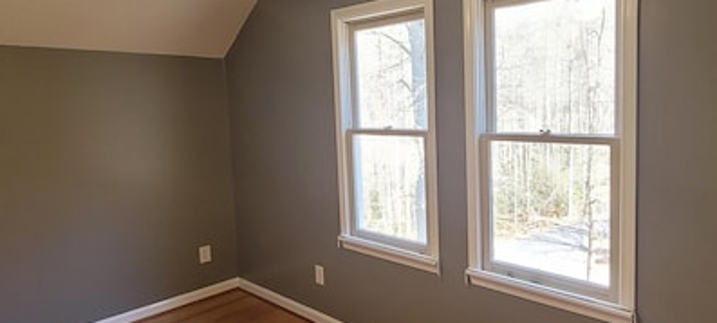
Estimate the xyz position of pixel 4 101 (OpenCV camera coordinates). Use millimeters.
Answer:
(-1961, -347, 3052)

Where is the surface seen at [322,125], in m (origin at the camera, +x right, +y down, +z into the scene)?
(-0.20, -0.23, 3.00)

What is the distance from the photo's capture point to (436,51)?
2239 mm

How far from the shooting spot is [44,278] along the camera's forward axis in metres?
3.26

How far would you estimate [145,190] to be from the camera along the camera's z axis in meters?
3.59

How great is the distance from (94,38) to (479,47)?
96.6 inches

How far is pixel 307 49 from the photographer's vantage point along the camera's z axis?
9.89ft

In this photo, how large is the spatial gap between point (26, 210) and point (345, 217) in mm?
1878

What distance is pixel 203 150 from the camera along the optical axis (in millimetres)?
3815

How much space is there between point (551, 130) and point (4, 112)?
3033 millimetres

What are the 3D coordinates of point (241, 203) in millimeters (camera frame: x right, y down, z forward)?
(-875, 319, 3906)

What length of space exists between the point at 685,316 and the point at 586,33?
3.71 feet

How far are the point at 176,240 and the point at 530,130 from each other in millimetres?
2800

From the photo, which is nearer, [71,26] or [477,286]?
[477,286]

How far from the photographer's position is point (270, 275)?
369 centimetres

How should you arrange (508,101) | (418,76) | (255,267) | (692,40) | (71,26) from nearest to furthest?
1. (692,40)
2. (508,101)
3. (418,76)
4. (71,26)
5. (255,267)

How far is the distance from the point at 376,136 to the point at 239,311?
5.71 ft

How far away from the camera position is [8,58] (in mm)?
3045

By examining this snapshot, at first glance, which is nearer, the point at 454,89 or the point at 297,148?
the point at 454,89

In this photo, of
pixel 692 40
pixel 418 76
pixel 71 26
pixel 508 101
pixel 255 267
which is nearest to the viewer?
pixel 692 40

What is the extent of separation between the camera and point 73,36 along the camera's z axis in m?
3.15

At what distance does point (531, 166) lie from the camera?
200 centimetres

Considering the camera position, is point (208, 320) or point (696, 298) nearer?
point (696, 298)
